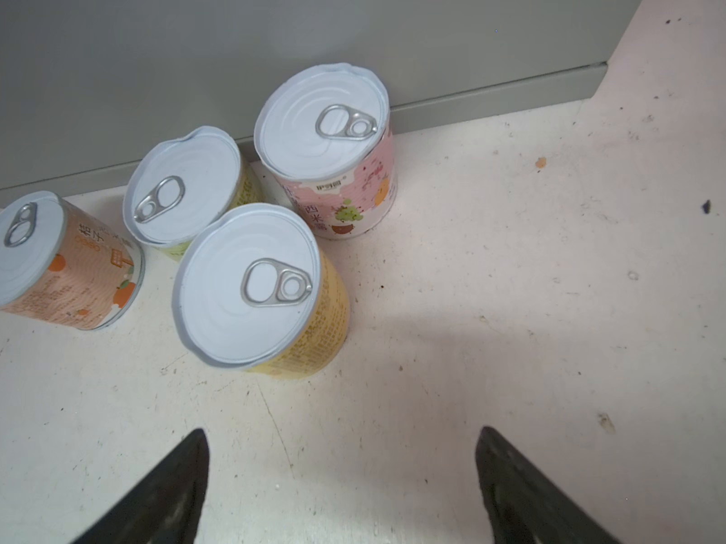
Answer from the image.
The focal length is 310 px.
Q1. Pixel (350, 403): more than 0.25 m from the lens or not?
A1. no

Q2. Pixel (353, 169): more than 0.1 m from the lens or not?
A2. yes

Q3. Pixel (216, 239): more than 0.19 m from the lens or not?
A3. no

